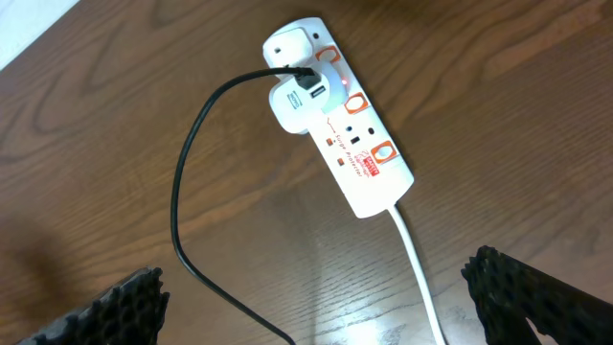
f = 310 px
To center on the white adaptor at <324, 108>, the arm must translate right.
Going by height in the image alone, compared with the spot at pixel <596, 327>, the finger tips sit higher.
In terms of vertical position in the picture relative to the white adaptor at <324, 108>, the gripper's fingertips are further down.
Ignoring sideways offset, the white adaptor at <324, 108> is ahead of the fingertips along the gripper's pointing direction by 20 centimeters.
